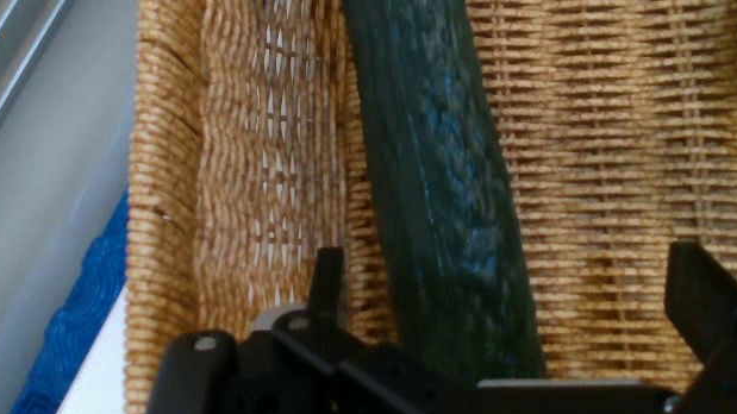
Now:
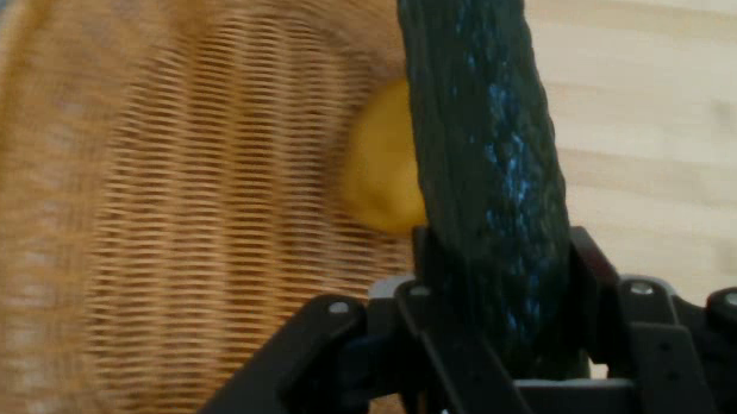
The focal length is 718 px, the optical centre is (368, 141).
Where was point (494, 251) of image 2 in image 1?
moved
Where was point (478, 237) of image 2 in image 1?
moved
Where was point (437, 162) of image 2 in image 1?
moved
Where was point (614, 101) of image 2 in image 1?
out of view
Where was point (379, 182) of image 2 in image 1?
out of view
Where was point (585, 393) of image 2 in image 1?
on the gripper
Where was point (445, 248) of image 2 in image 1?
moved
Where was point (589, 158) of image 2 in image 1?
out of view
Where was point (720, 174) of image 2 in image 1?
out of view
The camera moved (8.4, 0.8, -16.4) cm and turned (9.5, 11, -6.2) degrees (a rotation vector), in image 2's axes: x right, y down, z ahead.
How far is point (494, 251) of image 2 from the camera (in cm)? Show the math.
Same point in image 1: it moved, so can't triangulate
Depth by eye ≈ 14.3 cm
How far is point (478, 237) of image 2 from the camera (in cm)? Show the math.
Same point in image 1: it moved, so can't triangulate
Depth by eye ≈ 14.4 cm
